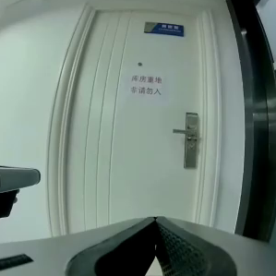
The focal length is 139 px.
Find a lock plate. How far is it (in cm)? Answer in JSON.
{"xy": [189, 140], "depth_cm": 81.1}
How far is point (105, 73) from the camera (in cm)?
81.9
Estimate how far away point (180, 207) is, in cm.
79.7
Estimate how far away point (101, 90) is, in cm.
81.4
